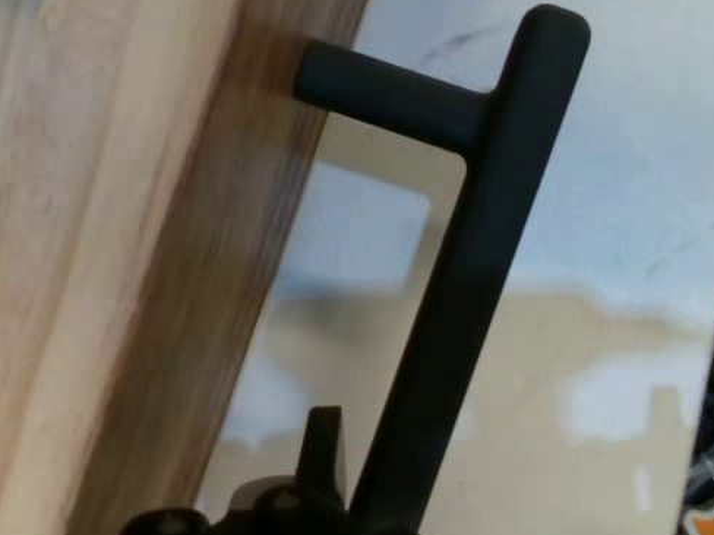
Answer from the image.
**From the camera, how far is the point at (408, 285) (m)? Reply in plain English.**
The point at (408, 285) lies at roughly 0.251m from the camera.

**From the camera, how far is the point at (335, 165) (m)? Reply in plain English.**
The point at (335, 165) lies at roughly 0.253m from the camera.

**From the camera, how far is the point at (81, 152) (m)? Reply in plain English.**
The point at (81, 152) lies at roughly 0.115m from the camera.

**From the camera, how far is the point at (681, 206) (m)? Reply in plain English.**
The point at (681, 206) lies at roughly 0.245m from the camera.

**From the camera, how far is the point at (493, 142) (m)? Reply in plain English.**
The point at (493, 142) lies at roughly 0.172m from the camera.

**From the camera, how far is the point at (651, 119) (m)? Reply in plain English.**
The point at (651, 119) lies at roughly 0.246m from the camera.

